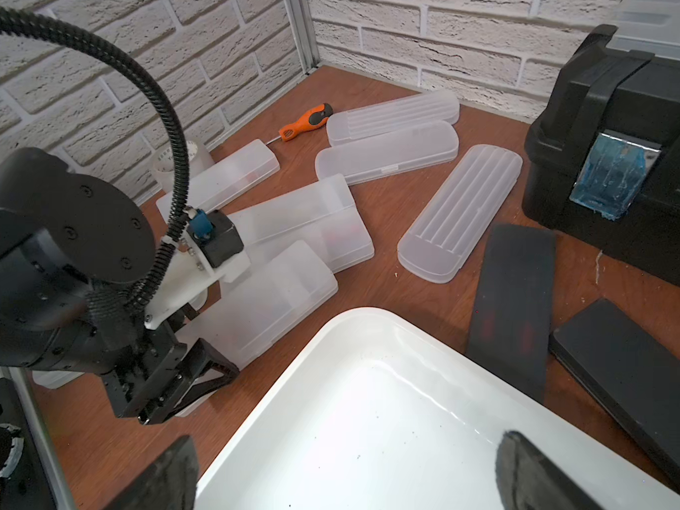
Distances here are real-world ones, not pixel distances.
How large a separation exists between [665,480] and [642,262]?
0.18m

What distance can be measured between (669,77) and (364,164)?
0.34 m

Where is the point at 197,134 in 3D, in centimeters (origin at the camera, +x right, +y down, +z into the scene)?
(-29.5, -23.2, 71.2)

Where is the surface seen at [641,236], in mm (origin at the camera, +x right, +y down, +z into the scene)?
(290, -17, 313)

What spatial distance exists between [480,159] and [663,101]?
0.760 feet

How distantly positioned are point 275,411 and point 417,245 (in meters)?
0.24

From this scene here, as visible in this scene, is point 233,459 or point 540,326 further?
point 540,326

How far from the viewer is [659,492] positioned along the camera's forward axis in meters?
0.19

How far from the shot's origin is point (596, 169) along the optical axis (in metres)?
0.29

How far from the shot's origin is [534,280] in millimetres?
339

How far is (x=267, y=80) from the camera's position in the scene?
78.0cm

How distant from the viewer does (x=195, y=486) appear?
86 millimetres

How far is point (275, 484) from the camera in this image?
0.28 m

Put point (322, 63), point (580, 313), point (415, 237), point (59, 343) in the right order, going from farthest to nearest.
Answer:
point (322, 63), point (415, 237), point (580, 313), point (59, 343)

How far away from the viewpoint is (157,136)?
654mm

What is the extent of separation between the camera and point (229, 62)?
69.8 cm

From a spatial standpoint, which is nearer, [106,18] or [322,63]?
[106,18]

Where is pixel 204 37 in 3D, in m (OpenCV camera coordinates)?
(-0.252, -0.378, 0.643)

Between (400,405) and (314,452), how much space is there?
85 mm

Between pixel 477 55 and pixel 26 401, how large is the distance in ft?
2.54

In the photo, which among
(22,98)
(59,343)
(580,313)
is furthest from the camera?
(22,98)

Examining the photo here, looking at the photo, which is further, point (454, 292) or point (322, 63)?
point (322, 63)

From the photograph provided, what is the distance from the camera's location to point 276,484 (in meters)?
0.28
